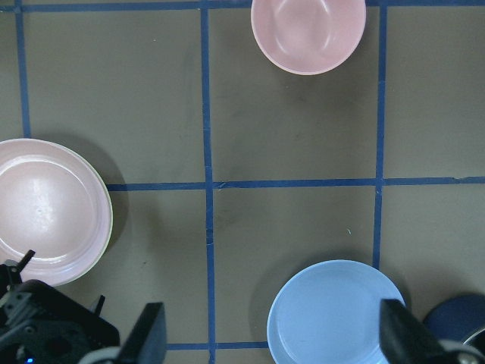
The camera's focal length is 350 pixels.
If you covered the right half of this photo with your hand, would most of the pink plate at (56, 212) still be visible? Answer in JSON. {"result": "yes"}
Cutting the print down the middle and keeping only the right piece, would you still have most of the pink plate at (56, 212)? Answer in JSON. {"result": "no"}
